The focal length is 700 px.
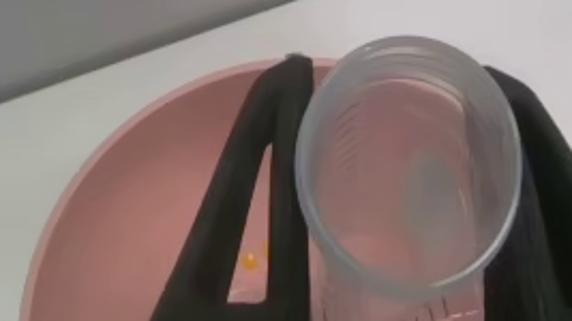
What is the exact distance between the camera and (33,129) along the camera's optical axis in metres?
0.292

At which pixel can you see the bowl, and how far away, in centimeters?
[91, 262], 21.5 centimeters

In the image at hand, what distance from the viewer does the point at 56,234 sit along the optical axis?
0.203m

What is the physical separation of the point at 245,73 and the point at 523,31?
140 mm

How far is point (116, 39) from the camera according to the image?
28.9cm

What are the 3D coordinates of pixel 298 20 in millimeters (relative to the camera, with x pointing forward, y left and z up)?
(298, -6, 61)

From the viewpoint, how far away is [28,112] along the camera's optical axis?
29.5cm

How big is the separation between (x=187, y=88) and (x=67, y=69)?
0.107 metres

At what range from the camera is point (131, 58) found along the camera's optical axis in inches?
11.91

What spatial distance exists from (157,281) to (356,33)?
0.131 meters

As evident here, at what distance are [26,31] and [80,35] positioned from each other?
21 mm

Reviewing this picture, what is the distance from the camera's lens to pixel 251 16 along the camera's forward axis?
30.3 cm

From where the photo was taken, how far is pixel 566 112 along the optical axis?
0.274 meters

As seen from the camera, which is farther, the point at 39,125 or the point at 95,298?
the point at 39,125

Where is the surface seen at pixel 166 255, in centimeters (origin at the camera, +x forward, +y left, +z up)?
(24.1, 4.0, -3.2)

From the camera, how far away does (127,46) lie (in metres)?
0.295
